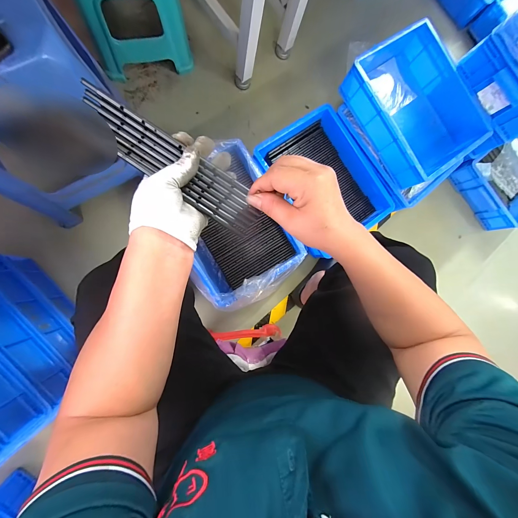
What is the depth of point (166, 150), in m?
0.271
